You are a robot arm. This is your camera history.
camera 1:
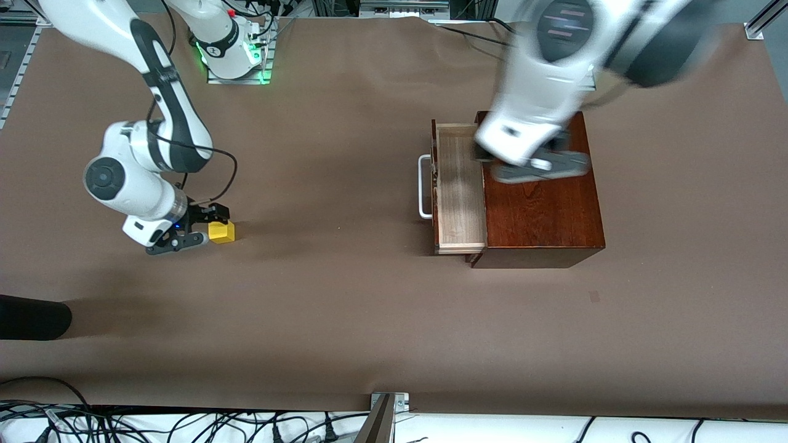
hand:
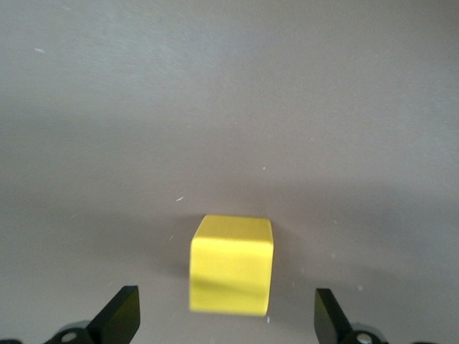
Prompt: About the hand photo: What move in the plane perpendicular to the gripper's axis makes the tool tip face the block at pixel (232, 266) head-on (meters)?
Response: right by 0.001; up by 0.010

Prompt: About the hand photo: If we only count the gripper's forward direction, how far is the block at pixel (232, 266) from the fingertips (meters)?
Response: 0.017

